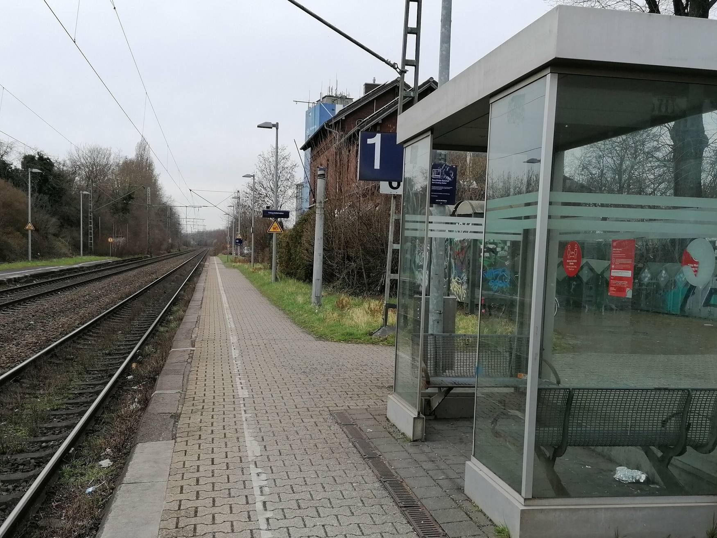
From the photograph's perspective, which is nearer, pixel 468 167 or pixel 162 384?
pixel 162 384

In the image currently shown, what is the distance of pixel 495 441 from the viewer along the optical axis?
13.6 feet

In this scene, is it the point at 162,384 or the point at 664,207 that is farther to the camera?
the point at 162,384

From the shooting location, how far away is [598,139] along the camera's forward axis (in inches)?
151

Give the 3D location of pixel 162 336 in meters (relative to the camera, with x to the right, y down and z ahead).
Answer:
(-3.89, 1.33, 12.87)

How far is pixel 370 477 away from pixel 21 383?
17.1 feet

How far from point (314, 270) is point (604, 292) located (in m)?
14.2

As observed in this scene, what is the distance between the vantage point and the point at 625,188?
12.7 feet

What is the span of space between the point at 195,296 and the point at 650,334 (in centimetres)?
2046

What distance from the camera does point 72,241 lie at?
201 feet

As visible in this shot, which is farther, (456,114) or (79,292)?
(79,292)

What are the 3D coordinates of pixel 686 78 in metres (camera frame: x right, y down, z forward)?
(1.85, -1.08, 3.72)

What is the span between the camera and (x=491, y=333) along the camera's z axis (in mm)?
4356

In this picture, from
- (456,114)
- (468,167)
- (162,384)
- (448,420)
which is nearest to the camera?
(456,114)

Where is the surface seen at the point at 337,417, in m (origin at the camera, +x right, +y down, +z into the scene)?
(-0.22, 1.50, 6.58)

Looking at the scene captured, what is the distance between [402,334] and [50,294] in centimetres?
1732

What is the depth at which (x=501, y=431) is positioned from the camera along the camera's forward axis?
405 centimetres

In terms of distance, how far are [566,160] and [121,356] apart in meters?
8.31

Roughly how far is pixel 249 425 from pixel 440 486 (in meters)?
2.20

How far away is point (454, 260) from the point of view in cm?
1213

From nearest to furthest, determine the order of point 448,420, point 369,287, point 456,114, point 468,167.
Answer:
point 456,114
point 448,420
point 468,167
point 369,287

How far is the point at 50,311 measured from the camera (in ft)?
51.3

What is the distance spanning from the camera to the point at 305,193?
2570 inches
